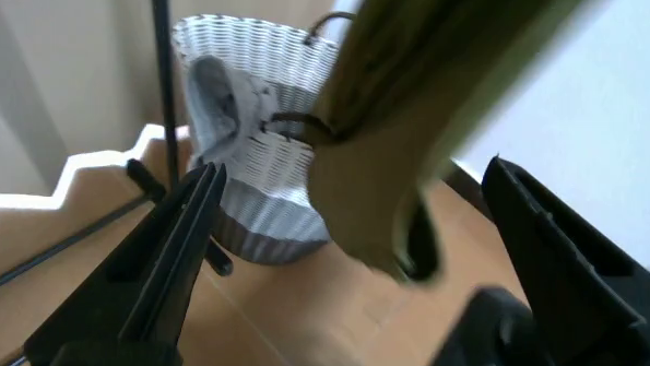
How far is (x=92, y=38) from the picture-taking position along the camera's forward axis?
0.678 meters

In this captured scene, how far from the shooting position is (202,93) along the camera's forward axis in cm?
45.4

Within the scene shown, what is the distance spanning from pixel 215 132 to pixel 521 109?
921 mm

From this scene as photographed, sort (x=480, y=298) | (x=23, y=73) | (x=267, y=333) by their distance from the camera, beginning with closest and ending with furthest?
(x=480, y=298), (x=23, y=73), (x=267, y=333)

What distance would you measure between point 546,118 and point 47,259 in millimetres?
1299

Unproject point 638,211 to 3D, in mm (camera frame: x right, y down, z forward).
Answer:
(878, 80, 986)

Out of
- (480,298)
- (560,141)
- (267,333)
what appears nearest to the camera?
(480,298)

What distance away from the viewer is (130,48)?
75.3 cm

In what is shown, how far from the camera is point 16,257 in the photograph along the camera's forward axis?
763 mm

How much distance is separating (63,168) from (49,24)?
370 mm

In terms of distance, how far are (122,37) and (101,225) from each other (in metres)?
0.426

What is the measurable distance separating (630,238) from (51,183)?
1.555 metres

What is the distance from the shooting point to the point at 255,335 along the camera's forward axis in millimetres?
806

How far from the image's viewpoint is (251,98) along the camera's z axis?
1.495 ft

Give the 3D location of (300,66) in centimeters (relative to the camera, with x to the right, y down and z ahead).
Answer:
(-5.3, -26.2, 80.1)

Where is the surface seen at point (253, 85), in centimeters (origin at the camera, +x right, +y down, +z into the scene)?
(-9.1, -12.5, 46.0)

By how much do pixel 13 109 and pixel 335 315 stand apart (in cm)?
79.6

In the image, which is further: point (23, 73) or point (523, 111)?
point (523, 111)

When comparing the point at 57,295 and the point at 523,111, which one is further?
the point at 523,111

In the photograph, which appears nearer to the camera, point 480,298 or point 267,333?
point 480,298

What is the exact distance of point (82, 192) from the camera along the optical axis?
88.6 centimetres

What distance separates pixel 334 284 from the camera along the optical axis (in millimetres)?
940

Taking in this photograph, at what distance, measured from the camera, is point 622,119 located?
89.9 cm
